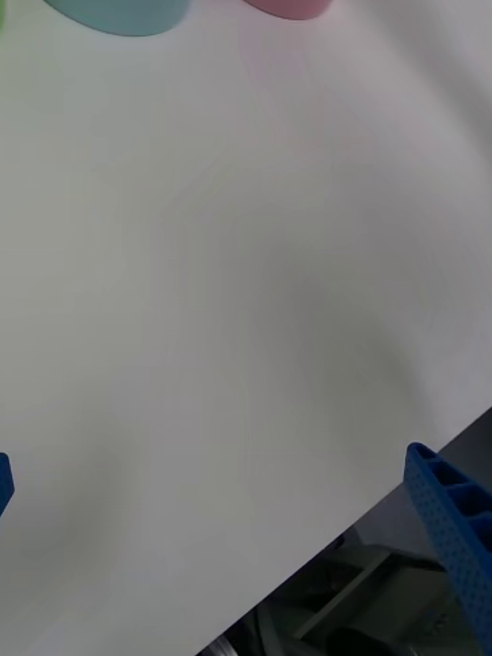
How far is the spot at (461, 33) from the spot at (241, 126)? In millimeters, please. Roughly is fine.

About 381 millimetres, straight-line.

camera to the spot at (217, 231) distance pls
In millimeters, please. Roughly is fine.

389 millimetres.

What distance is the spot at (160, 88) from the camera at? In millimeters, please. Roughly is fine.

412 millimetres or so.

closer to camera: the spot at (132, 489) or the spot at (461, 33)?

The spot at (132, 489) is nearer.

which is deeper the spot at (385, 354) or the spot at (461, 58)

It's the spot at (461, 58).

